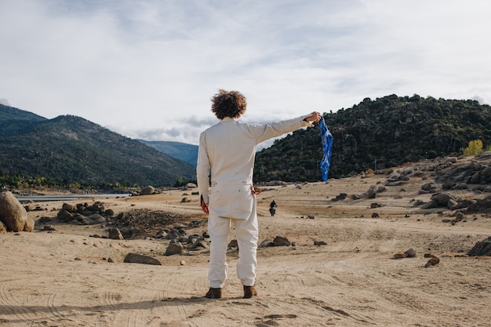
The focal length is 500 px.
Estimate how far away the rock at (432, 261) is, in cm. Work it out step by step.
Endpoints: (425, 263), (439, 263)
Actual size: about 22.8 cm
Size in pixels = 439 - 425 = 14 px
Depth = focal length * actual size / size in pixels = 500 * 22.8 / 14 = 814.3 cm
